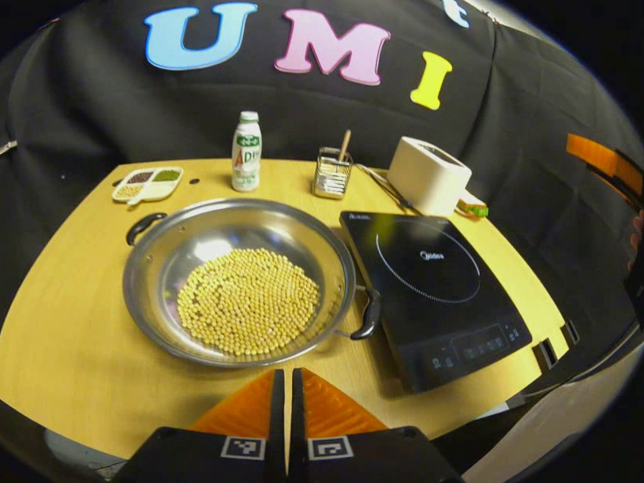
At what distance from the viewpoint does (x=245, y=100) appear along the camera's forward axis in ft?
2.10

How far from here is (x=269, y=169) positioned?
2.229 ft

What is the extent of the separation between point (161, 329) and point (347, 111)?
0.86m

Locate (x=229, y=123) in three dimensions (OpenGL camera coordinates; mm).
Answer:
(-274, 426, -673)

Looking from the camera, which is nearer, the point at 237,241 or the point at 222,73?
the point at 237,241

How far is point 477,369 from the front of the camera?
0.23 m

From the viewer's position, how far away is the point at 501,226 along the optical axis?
0.93m

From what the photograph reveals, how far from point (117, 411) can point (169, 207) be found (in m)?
0.44

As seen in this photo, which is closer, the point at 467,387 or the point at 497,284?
the point at 467,387

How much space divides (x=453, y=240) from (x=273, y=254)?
342 mm

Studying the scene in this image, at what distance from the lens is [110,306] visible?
0.800ft

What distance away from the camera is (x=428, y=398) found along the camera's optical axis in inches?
9.33

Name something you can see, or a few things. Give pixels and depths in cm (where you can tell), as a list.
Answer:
- wooden table (59, 346)
- induction cooktop (434, 294): 32.9 cm

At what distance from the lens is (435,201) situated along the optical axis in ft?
1.88

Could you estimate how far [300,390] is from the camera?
0.371 ft

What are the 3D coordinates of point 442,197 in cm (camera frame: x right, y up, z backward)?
(29.7, 12.3, -56.3)

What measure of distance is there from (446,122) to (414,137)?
0.635 ft

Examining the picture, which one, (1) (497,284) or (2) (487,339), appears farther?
(1) (497,284)
